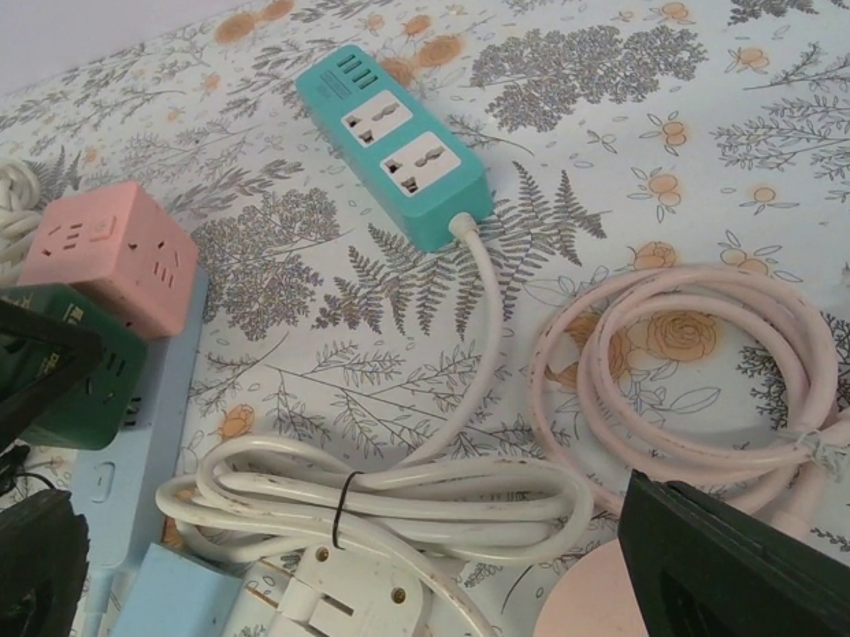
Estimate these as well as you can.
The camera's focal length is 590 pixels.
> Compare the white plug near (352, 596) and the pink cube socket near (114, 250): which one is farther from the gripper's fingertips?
pink cube socket
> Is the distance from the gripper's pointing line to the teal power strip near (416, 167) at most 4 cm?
yes
